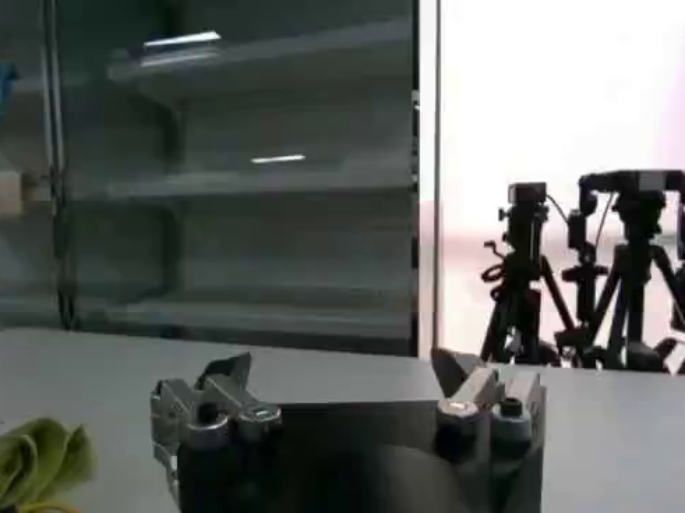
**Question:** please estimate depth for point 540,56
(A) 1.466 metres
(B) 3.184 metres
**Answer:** (A) 1.466 metres

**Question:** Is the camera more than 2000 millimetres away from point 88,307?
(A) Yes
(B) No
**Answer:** (B) No

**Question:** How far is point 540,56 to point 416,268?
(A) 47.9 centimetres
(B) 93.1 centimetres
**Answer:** (B) 93.1 centimetres

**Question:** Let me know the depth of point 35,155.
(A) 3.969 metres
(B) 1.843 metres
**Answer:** (B) 1.843 metres

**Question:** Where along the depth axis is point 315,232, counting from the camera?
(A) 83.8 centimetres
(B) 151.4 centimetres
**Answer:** (B) 151.4 centimetres

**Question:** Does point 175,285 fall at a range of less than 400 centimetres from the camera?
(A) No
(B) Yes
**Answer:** (B) Yes

